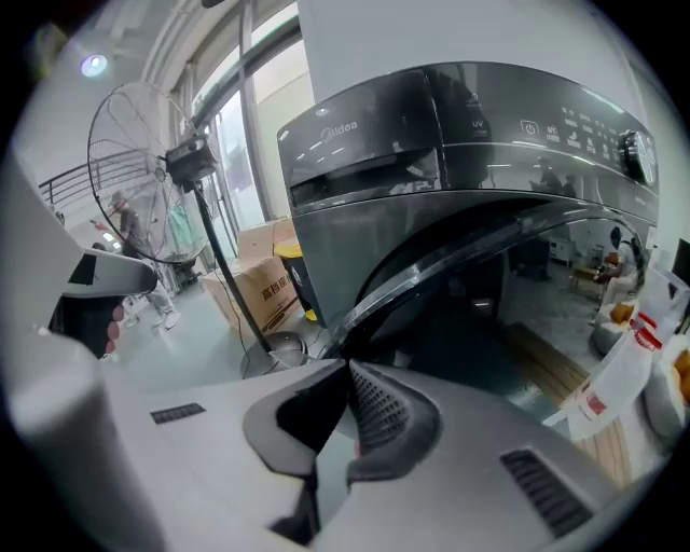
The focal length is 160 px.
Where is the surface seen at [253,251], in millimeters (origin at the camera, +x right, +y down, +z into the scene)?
(-783, -199, 1238)

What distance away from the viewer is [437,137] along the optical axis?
11.1 centimetres

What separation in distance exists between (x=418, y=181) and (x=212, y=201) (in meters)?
2.860

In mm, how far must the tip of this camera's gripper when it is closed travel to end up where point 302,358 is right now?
835

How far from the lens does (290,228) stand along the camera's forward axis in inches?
49.85

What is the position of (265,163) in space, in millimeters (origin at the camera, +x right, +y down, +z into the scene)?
(-848, -1158, 1378)

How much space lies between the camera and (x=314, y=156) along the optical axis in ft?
0.575

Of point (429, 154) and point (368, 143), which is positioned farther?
point (368, 143)

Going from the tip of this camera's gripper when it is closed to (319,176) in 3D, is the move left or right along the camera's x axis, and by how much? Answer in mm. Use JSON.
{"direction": "left", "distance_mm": 29}

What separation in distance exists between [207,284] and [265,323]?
1.867 ft

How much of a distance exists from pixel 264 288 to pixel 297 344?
0.463m

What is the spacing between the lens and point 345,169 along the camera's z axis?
0.544 feet

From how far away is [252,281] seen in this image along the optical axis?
1.014 m

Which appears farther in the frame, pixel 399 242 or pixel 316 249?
pixel 316 249

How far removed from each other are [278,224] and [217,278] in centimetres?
59.5

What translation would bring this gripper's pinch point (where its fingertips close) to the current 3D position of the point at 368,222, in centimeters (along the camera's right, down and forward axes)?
(3.0, -11.5, 7.7)

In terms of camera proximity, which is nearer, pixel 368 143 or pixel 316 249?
pixel 368 143

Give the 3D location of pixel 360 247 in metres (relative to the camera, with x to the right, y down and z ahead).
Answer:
(0.016, -0.036, 0.204)

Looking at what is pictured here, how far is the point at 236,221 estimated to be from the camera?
6.575 ft

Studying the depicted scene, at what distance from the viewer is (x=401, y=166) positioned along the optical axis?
5.46 inches

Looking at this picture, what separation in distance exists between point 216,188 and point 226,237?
78.7cm

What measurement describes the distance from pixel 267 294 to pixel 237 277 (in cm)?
27.6

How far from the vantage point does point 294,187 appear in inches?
8.25

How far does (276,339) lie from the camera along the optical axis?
1053 millimetres

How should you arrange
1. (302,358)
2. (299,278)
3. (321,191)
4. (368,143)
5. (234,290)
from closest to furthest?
(368,143), (321,191), (234,290), (302,358), (299,278)

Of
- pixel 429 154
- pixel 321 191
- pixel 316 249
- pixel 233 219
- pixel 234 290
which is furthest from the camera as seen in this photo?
pixel 233 219

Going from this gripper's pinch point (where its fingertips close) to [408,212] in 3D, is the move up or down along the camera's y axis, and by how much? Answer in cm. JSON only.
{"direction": "up", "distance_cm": 11.8}
